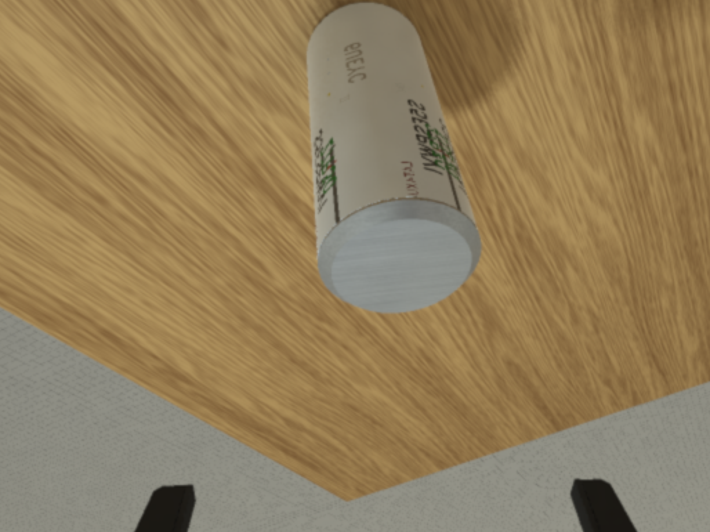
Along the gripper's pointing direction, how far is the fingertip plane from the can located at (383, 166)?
About 8.6 cm.
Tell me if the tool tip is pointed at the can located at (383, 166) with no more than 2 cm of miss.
no
